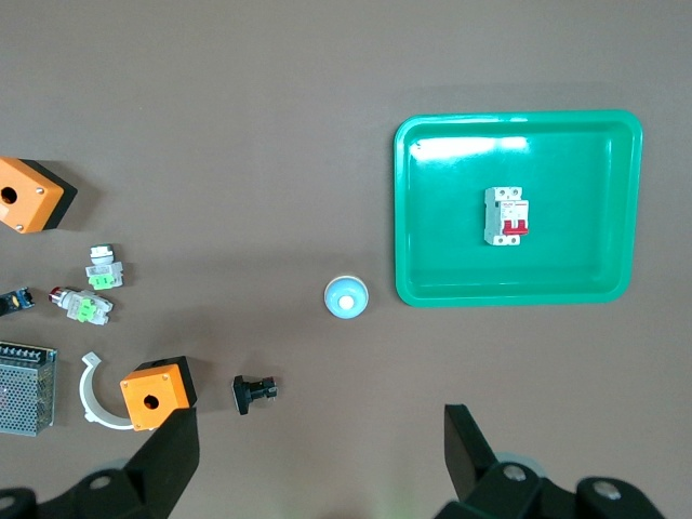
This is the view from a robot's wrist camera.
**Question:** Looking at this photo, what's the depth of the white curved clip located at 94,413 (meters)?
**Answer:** About 0.635 meters

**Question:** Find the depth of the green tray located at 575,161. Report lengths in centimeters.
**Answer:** About 58.3 centimeters

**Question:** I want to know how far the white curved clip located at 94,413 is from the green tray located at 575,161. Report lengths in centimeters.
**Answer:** About 80.2 centimeters

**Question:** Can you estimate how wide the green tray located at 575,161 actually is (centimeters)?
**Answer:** About 33.1 centimeters

